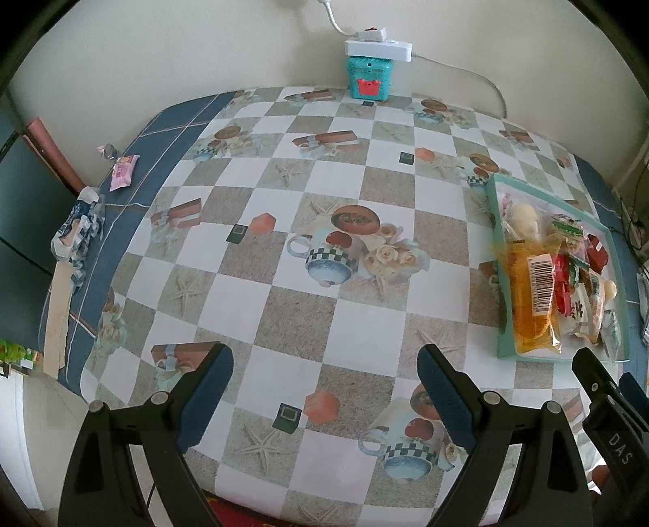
### Tell me: the pink snack near (124, 172) or the point at (218, 99), which is nearer the camera?
pink snack near (124, 172)

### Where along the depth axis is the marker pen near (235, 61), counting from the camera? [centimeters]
no marker pen in view

